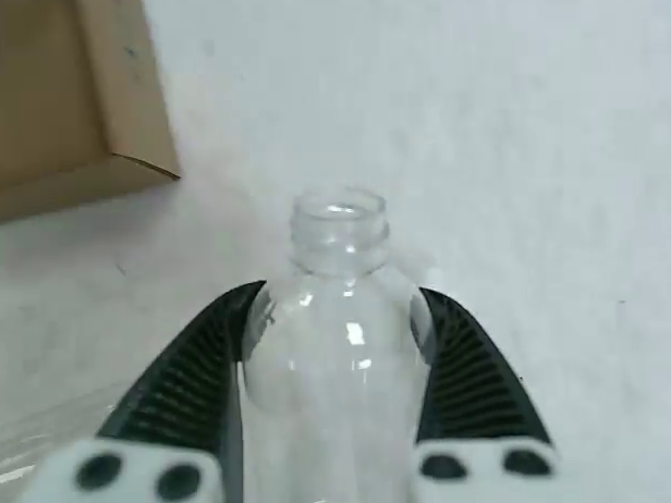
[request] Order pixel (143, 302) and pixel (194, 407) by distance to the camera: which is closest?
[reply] pixel (194, 407)
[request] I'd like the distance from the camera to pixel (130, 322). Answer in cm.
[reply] 23.4 cm
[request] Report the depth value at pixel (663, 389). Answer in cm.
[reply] 21.0 cm
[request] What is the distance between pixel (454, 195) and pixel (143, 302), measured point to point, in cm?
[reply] 15.2 cm
